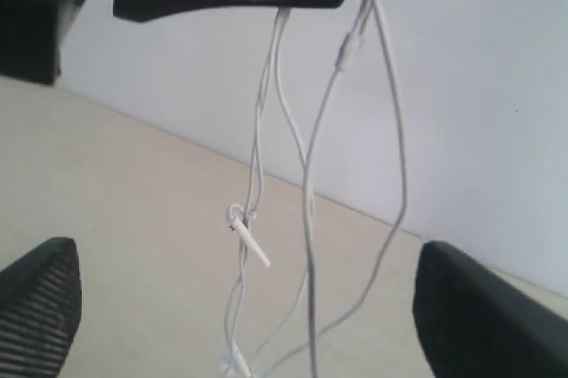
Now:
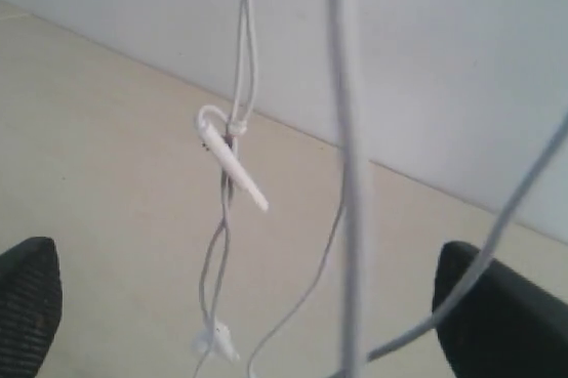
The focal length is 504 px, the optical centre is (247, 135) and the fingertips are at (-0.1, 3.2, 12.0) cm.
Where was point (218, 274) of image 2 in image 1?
[235, 313]
